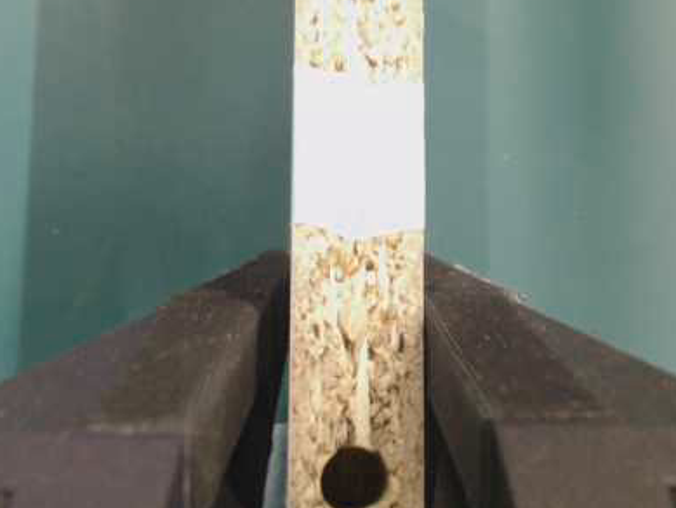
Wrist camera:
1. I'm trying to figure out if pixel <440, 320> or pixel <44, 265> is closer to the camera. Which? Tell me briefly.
Should be pixel <440, 320>.
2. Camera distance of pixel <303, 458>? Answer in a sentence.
I'd say 12.9 cm.
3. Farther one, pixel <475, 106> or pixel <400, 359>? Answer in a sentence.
The farther one is pixel <475, 106>.
